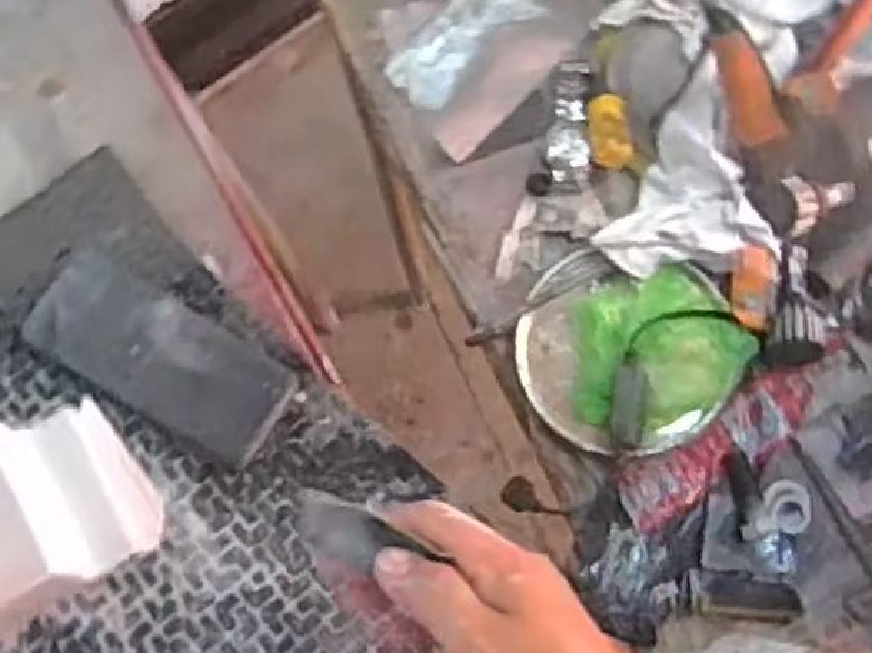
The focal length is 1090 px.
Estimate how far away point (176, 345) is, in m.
0.56
